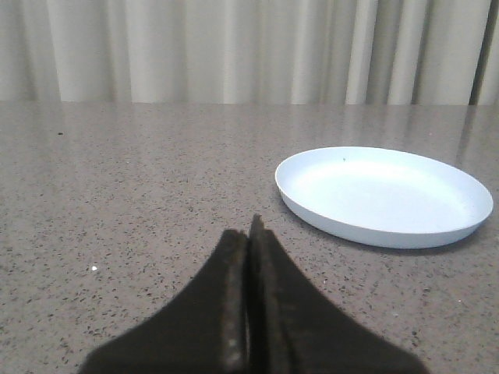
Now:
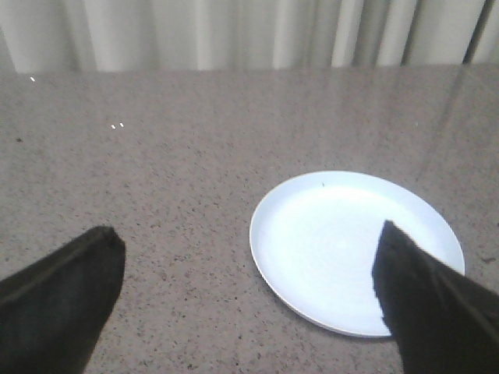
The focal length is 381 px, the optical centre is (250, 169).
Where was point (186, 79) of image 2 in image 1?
[213, 107]
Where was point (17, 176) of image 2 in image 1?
[55, 151]
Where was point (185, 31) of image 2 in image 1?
[214, 70]
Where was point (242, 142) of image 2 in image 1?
[264, 139]
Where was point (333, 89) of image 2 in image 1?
[349, 115]
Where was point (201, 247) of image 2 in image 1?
[227, 194]
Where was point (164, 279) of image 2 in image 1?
[191, 210]
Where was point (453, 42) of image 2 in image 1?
[458, 85]
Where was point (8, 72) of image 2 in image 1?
[54, 100]
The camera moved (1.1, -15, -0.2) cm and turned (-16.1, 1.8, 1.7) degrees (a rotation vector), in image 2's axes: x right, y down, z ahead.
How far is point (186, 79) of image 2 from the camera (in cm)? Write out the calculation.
Same point in image 1: (213, 107)
Lens distortion: small
With the camera's turn undone = (213, 107) rotated by (16.1, -1.8, -1.7) degrees = (193, -10)
Parallax in y = -10 − 79 = -89 px
Pixels from centre = -10 − 169 = -179 px
Depth = (focal length × move down − pixels from centre × move ahead) ÷ parallax = (381 × (-15) − (-179) × (-0.2)) ÷ (-89) = (-5715 − 35.8) ÷ (-89) = -5750.8 ÷ (-89) = 64.6 cm
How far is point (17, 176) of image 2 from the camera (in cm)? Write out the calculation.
Same point in image 1: (55, 151)
Lens distortion: small
With the camera's turn undone = (55, 151) rotated by (16.1, -1.8, -1.7) degrees = (26, 45)
Parallax in y = 45 − 176 = -131 px
Pixels from centre = 45 − 169 = -124 px
Depth = (focal length × move down − pixels from centre × move ahead) ÷ parallax = (381 × (-15) − (-124) × (-0.2)) ÷ (-131) = (-5715 − 24.8) ÷ (-131) = -5739.8 ÷ (-131) = 43.8 cm
